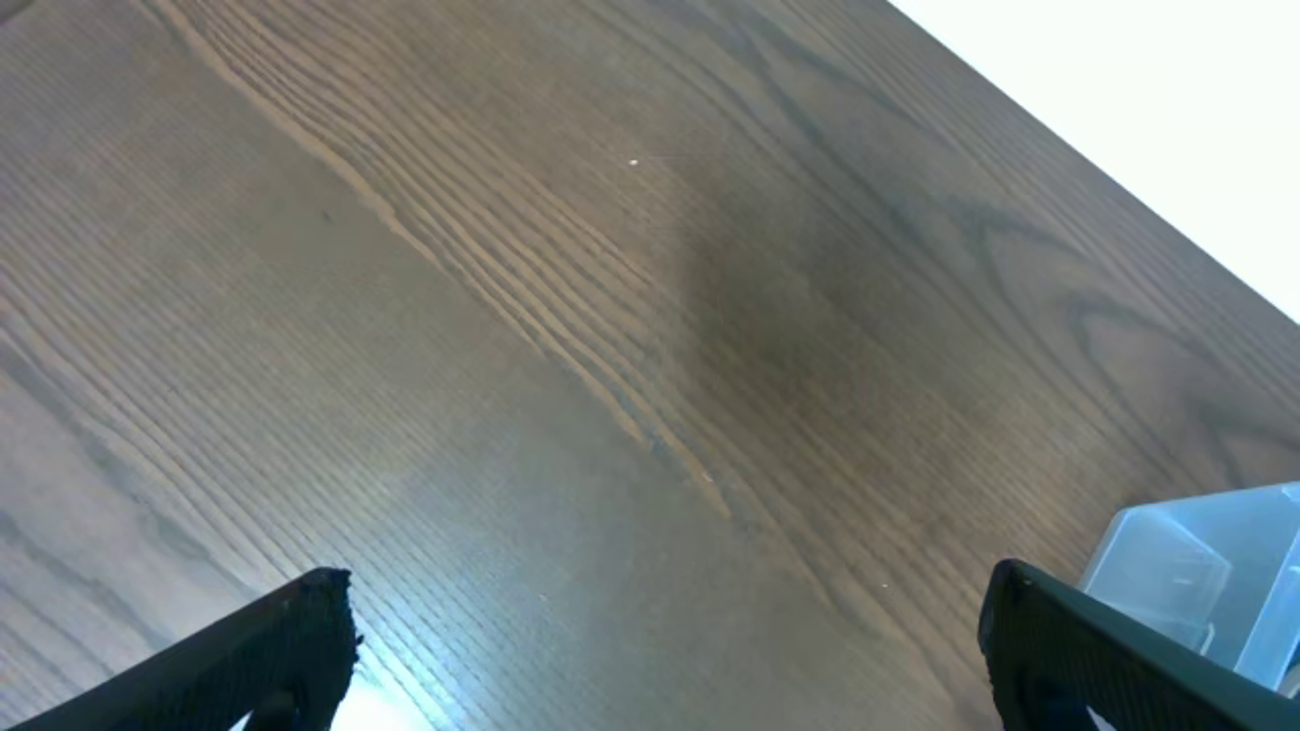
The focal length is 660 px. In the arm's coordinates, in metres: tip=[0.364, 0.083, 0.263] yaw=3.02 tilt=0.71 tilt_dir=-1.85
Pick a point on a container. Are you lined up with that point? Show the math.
Container: pixel (1193, 569)
Where the gripper would land, going straight down: (581, 547)
Gap right in the image: about 0.358 m
Gap up in the image: about -0.011 m
Image right, in the arm's axes = (cos(yaw), sin(yaw)) = (cos(3.02), sin(3.02)) = (-0.993, 0.121)
Image up, in the arm's axes = (-sin(yaw), cos(yaw)) = (-0.121, -0.993)
Move = gap right * image right + gap up * image up = 0.358 * (-0.993, 0.121) + (-0.011) * (-0.121, -0.993) = (-0.354, 0.054) m
Target = tip + move = (0.364, 0.083) + (-0.354, 0.054) = (0.010, 0.137) m
Length of the move = sqrt((-0.354)^2 + 0.054^2) = 0.358 m
Lined up (within 0.02 m)? 0.358 >= 0.02, so no
